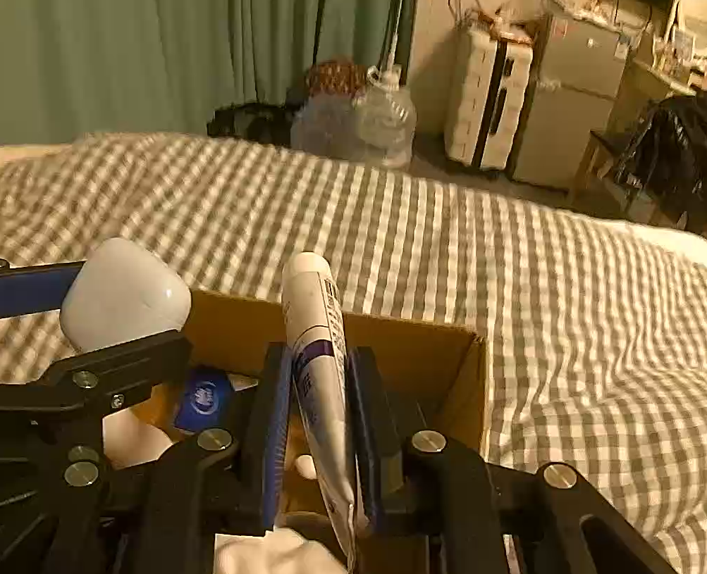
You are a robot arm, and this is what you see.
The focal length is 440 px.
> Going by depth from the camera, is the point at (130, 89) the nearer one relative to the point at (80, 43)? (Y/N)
N.
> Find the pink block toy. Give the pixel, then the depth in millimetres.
The camera can't see the pink block toy from here.
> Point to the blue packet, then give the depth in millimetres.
(201, 399), 283 millimeters
